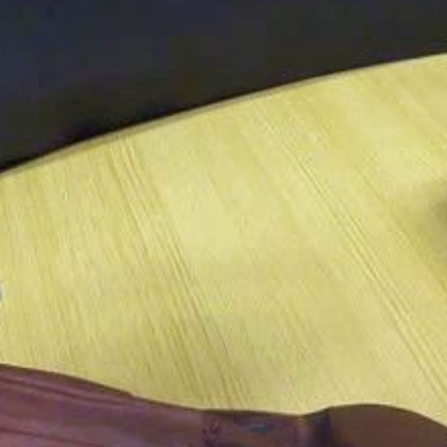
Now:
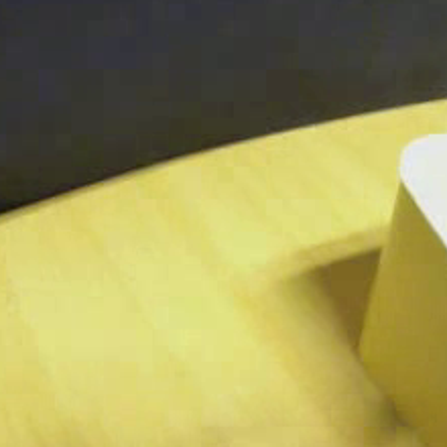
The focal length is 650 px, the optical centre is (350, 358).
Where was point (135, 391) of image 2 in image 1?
[288, 311]
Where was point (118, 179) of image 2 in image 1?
[272, 94]
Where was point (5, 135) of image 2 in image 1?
[157, 43]
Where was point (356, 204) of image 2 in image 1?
out of view
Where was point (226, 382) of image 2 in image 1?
[384, 309]
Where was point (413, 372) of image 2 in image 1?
out of view
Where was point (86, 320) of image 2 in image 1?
[238, 235]
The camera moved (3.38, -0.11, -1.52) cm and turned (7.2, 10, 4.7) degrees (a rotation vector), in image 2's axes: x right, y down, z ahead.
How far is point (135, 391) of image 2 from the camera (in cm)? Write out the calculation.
In image 1: (288, 311)
Lens distortion: too large to triangulate
Depth ≈ 44.4 cm
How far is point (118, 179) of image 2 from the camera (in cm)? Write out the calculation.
In image 1: (272, 94)
Lens distortion: too large to triangulate
Depth ≈ 57.8 cm
